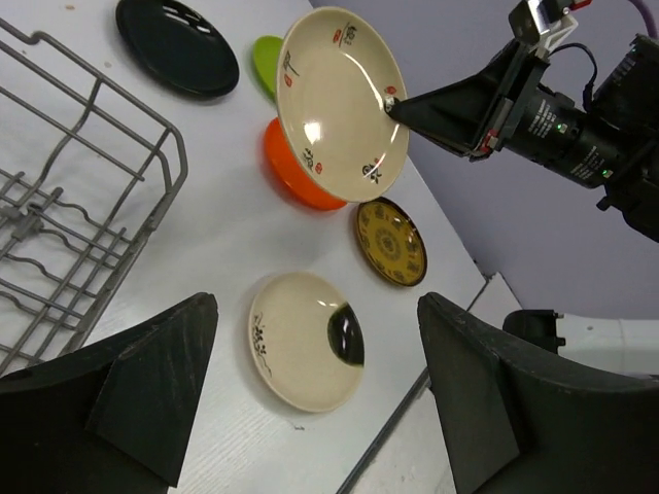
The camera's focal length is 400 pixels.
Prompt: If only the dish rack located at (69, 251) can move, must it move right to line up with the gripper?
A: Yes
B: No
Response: A

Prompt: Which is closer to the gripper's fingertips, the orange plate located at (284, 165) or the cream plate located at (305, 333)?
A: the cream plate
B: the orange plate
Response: A

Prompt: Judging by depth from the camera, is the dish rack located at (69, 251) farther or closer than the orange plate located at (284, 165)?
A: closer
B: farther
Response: A

